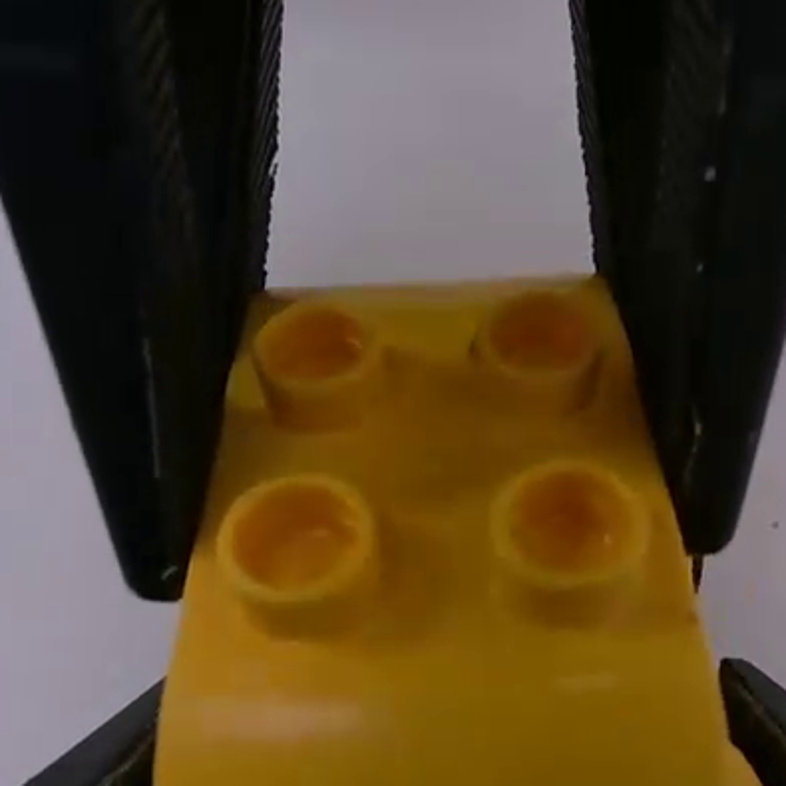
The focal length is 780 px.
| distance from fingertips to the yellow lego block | 4 centimetres |
